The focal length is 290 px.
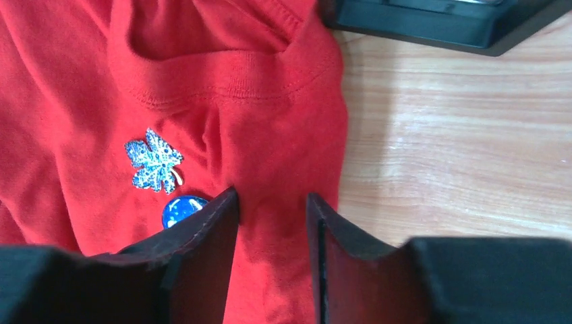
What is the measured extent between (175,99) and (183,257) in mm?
82

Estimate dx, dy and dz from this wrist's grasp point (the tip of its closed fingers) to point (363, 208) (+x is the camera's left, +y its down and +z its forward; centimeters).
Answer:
(-4.8, 0.7, 0.1)

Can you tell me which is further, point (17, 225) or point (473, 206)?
point (17, 225)

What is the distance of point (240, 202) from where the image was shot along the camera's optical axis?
13.7 centimetres

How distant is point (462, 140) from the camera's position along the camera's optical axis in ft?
0.422

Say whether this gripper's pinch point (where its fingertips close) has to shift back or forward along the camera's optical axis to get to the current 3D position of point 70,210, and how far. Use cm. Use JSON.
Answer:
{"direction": "forward", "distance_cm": 2.9}

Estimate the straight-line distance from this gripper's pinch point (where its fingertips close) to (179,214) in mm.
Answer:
61

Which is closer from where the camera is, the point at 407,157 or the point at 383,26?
the point at 383,26

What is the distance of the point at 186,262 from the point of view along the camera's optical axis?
0.229 feet

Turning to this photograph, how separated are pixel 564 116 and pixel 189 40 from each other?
0.160 m

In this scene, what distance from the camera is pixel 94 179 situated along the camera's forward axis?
17.5cm

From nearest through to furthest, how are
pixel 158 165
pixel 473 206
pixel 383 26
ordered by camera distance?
pixel 383 26, pixel 473 206, pixel 158 165

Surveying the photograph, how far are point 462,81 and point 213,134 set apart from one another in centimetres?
11.3

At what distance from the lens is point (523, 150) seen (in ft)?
0.404

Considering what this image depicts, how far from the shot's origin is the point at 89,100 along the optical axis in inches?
6.07

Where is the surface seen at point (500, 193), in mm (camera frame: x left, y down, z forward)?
(-99, 15, 131)

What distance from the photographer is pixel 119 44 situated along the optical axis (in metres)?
0.119

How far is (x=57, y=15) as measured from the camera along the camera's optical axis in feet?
0.435

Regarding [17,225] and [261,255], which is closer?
[261,255]

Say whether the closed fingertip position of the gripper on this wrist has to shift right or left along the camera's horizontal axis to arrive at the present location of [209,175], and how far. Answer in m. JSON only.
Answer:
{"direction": "left", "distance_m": 0.034}

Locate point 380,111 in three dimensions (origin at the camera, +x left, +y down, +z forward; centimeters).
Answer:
(-4.5, -2.3, 13.4)

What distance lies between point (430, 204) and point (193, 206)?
12.6 centimetres

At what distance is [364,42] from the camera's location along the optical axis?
0.127 m

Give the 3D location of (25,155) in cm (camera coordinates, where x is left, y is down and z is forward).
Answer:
(15.4, -0.3, 17.1)

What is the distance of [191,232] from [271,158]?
56 millimetres

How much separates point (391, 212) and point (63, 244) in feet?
0.678

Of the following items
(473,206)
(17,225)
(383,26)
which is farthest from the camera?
(17,225)
